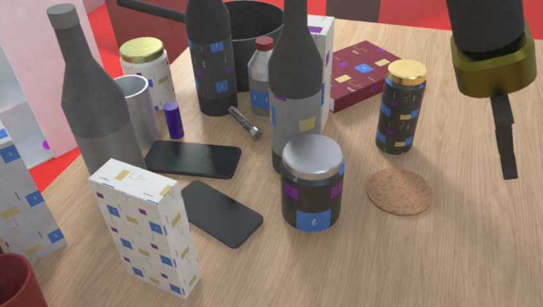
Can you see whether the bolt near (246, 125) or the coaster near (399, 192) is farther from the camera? The bolt.
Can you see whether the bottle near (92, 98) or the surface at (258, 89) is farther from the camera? The surface at (258, 89).
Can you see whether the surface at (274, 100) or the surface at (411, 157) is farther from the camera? The surface at (411, 157).
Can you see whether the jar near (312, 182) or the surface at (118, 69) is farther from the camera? The surface at (118, 69).
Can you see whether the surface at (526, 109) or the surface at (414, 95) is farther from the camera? The surface at (526, 109).
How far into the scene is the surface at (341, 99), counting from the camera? 81.2 centimeters.
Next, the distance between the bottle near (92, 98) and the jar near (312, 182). 28.4 centimeters.
